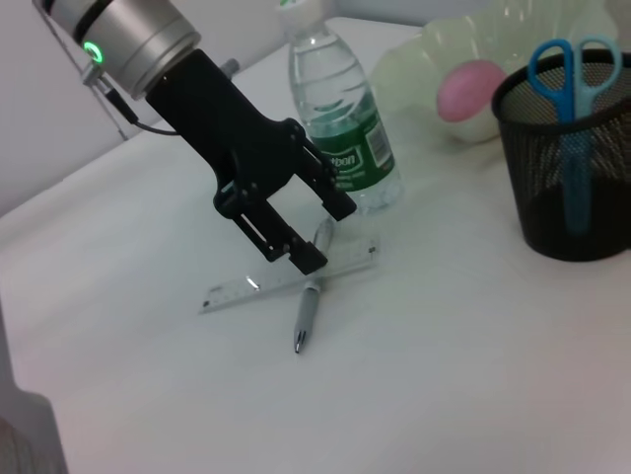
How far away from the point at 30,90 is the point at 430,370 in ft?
2.229

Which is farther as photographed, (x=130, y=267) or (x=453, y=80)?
(x=130, y=267)

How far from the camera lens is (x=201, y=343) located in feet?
1.486

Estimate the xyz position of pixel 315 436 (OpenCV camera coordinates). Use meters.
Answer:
(-0.004, 0.115, 0.348)

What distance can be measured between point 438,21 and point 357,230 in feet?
0.892

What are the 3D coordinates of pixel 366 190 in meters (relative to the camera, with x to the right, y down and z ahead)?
(0.036, -0.039, 0.482)

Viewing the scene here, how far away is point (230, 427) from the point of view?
1.241 feet

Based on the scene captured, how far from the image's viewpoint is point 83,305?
56.0 centimetres

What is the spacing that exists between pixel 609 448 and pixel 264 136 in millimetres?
254

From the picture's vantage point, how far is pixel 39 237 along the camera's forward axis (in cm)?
71.7

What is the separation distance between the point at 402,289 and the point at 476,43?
1.064 ft

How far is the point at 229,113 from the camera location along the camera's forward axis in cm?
36.9

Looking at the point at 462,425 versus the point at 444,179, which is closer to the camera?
the point at 462,425

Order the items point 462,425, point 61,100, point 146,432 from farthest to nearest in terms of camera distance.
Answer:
point 61,100
point 146,432
point 462,425

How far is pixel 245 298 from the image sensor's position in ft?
1.561

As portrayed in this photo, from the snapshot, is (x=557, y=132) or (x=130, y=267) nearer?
(x=557, y=132)

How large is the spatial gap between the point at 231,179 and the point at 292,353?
125mm

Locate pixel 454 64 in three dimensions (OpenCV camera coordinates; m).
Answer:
(0.134, -0.177, 0.611)

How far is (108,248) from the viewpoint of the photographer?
631mm

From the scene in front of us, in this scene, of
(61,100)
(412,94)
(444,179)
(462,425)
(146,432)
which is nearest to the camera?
(462,425)

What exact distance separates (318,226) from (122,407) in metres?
0.205

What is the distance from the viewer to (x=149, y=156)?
31.18 inches

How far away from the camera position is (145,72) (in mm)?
355
